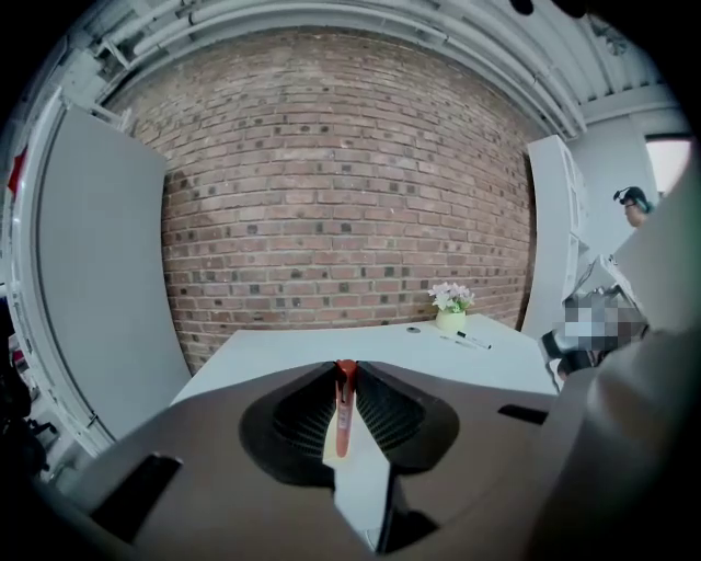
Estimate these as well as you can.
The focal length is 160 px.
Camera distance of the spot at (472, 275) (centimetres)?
76.7
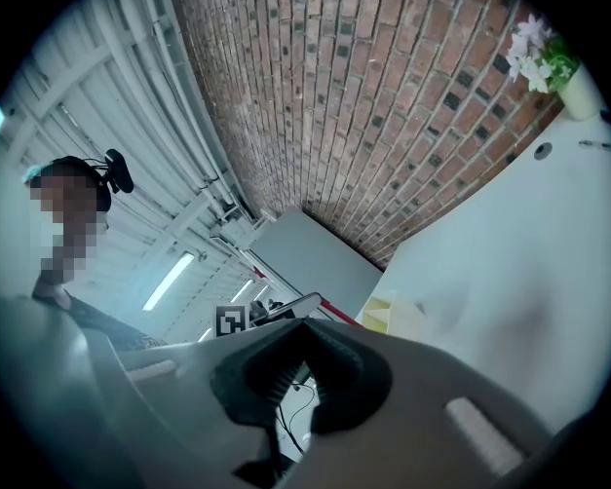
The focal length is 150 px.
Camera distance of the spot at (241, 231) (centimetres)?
260.9
